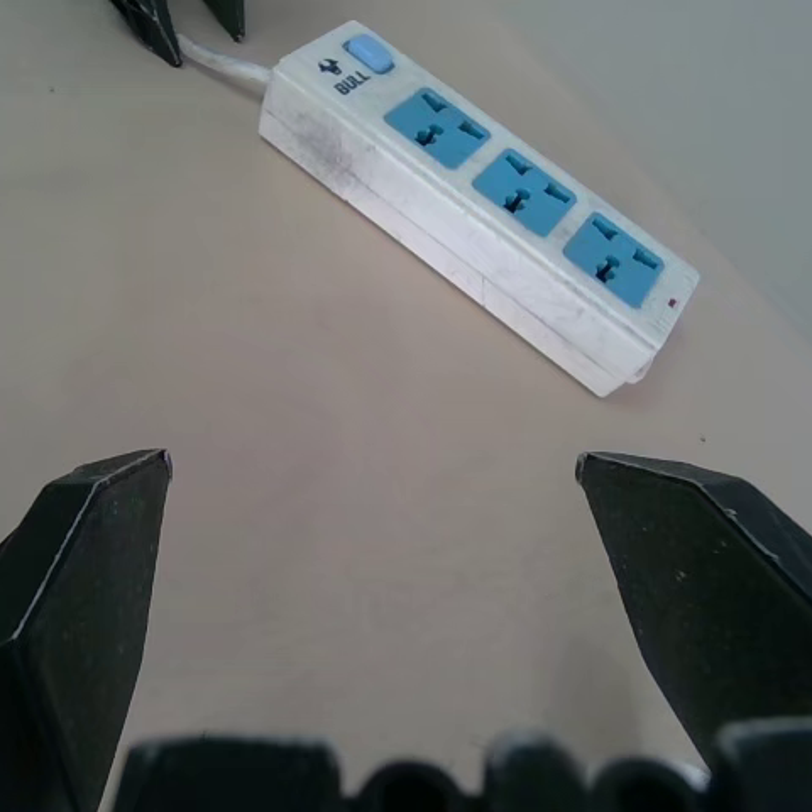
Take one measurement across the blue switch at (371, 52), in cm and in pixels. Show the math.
True size ≈ 2.1 cm
Opposite edges: (354, 39), (392, 68)
Size in the image = √((392 − 354)² + (68 − 39)²) = 48 px
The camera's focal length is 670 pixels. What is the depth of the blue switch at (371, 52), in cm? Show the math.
Distance from the camera = focal length × true size / size in the image = 670 × 2.1 / 48 = 29.3 cm
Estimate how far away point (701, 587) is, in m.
0.073
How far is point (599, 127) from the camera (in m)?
0.390
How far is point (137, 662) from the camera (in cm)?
8.8
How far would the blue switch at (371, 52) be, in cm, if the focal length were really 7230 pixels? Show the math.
Distance from the camera = focal length × true size / size in the image = 7230 × 2.1 / 48 = 316.3 cm
